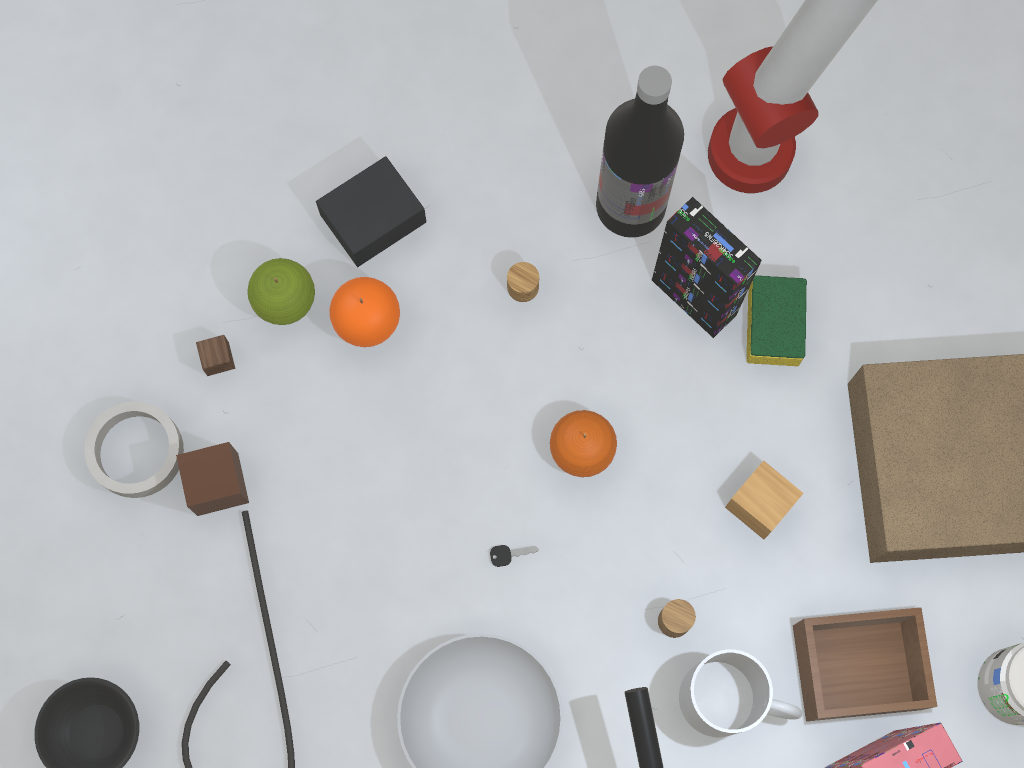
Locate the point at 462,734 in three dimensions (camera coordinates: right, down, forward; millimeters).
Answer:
(-49, 345, 1542)

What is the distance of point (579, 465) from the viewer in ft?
5.127

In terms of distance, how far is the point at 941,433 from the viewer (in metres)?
1.543

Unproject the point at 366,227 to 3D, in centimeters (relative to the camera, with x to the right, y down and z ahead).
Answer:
(-15.2, -16.4, 163.6)

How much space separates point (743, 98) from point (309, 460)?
571 millimetres

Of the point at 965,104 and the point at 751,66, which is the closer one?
the point at 751,66

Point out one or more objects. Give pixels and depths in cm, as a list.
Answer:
- block (215, 355): 161.5 cm

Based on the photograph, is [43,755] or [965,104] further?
[965,104]

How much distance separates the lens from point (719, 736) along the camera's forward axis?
1525mm

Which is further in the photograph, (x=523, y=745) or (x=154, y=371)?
(x=154, y=371)

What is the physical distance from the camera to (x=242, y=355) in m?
1.646

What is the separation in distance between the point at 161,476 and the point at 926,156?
882 mm

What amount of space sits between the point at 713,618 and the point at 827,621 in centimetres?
12.1

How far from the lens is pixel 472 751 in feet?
5.047

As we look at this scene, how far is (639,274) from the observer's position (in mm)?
1668

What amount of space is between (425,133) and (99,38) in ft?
1.251

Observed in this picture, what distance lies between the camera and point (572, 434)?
1.561 meters

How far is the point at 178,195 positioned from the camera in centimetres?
169.2
